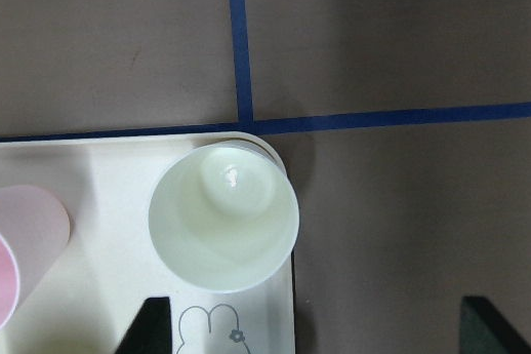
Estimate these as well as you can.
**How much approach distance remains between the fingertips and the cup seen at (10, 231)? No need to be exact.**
84 mm.

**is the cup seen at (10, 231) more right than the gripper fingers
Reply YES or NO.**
NO.

